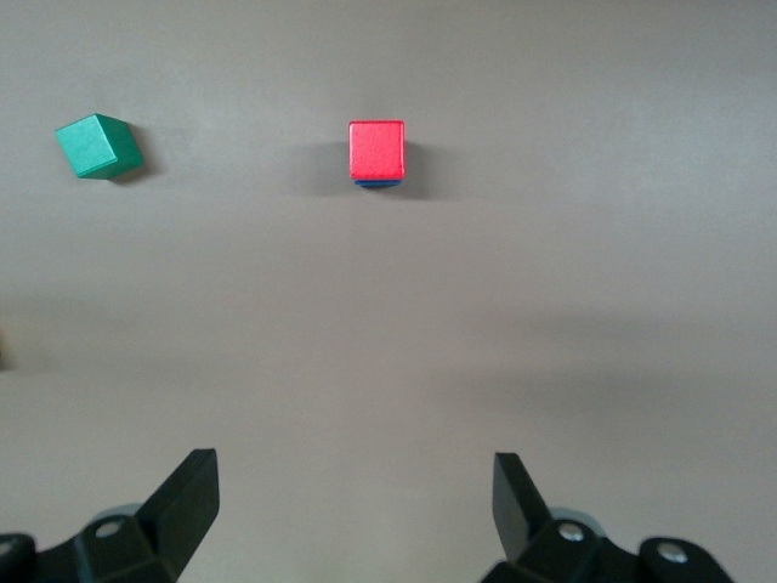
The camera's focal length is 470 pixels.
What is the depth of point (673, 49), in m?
0.483
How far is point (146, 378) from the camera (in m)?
0.562
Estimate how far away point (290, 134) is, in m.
0.507
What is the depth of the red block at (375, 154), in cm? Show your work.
Actual size ~ 5.0 cm
Opposite edges: (349, 154), (404, 154)
Apparent size = 404 - 349 = 55 px
Depth = focal length * actual size / apparent size = 470 * 5.0 / 55 = 42.7 cm
